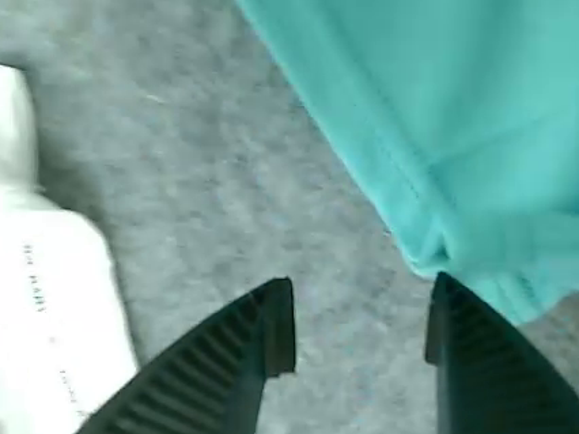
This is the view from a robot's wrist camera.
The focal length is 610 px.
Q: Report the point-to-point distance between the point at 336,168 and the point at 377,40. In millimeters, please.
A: 36
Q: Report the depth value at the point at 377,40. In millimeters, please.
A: 151
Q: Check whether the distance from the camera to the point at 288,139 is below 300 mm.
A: yes
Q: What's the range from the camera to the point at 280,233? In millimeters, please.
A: 175
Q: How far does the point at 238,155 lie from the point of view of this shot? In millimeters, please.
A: 168
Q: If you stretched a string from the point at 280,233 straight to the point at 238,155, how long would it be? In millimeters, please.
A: 25
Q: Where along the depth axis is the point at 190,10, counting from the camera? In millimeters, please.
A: 155
